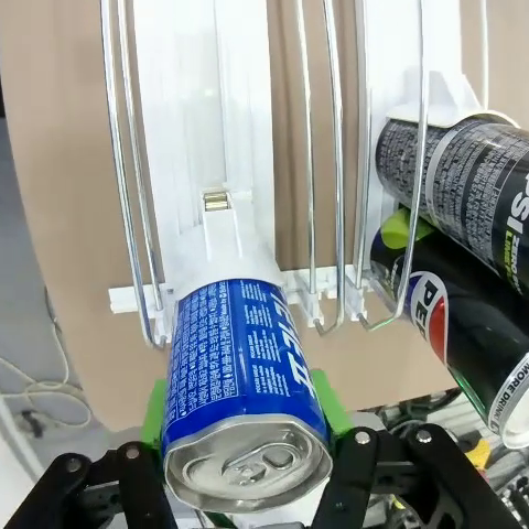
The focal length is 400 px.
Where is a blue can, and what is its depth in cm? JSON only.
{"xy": [240, 352], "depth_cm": 11.9}
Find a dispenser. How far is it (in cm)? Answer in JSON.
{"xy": [203, 164], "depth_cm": 20.4}
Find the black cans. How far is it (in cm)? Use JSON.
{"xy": [485, 220], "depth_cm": 11.4}
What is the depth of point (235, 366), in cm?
11.4
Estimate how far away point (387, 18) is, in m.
0.17
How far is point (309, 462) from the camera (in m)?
0.11
